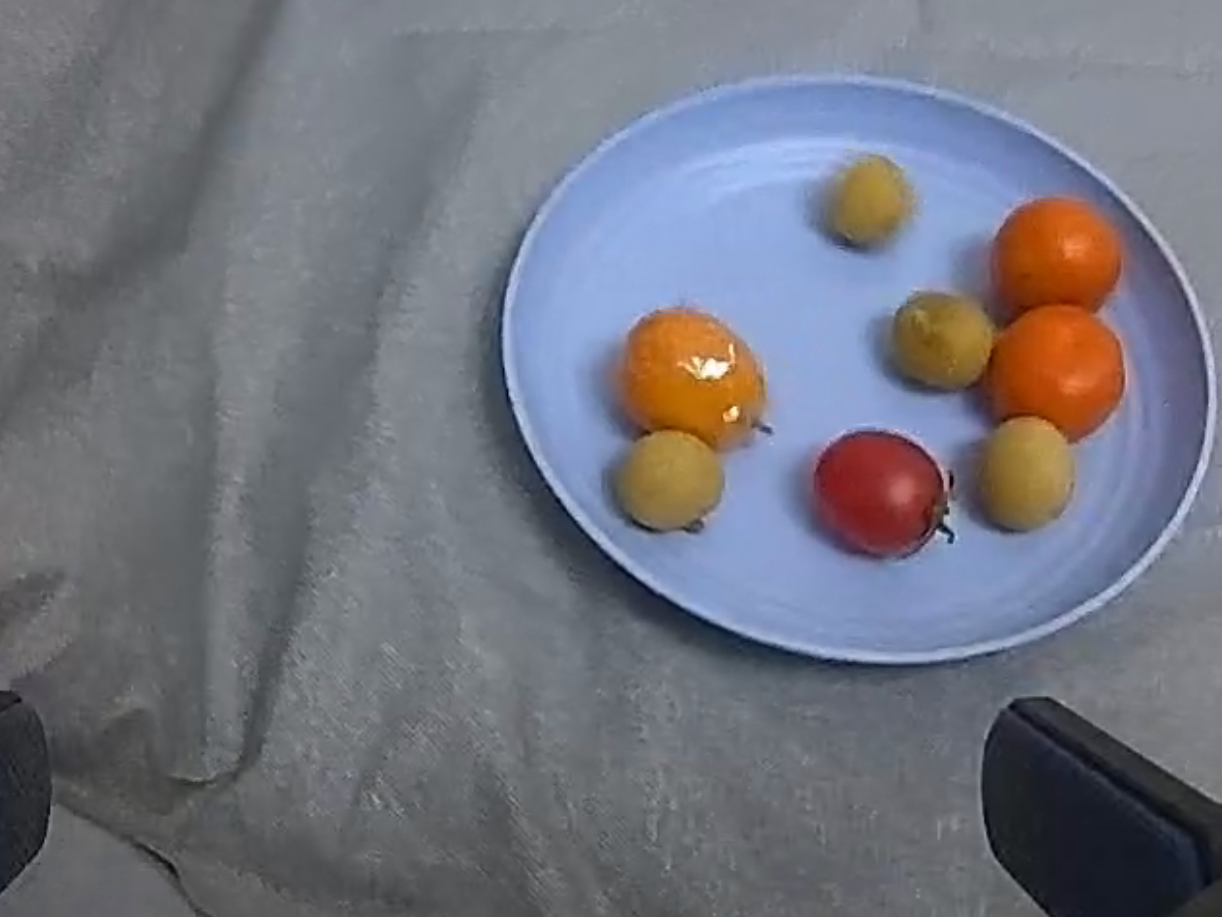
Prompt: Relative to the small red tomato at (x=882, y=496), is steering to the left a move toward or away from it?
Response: Away from.

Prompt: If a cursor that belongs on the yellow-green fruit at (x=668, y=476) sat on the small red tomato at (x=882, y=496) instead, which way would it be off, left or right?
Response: Right.

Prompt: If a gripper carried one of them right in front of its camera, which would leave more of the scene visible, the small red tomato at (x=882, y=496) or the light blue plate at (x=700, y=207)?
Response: The small red tomato.

